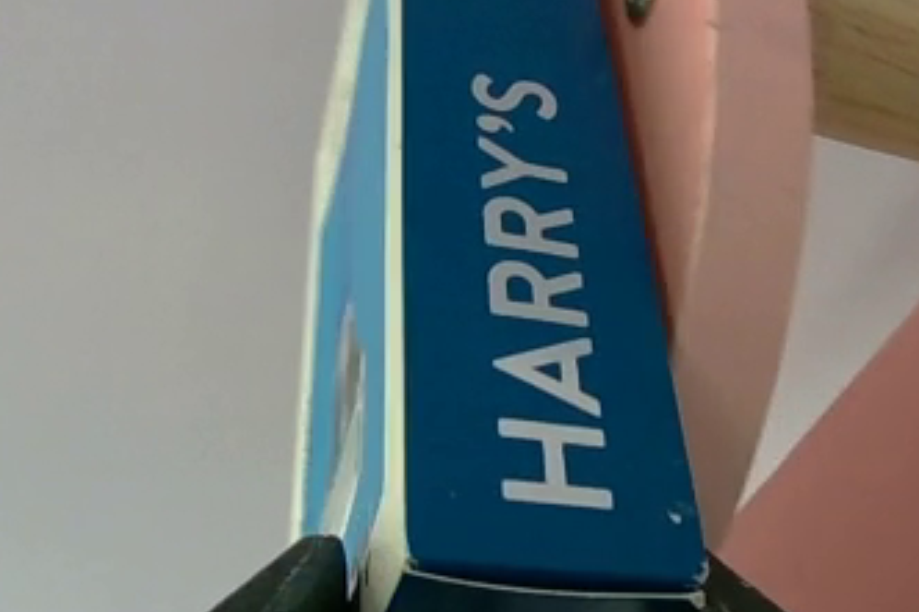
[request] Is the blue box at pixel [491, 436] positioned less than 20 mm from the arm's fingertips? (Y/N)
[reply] N
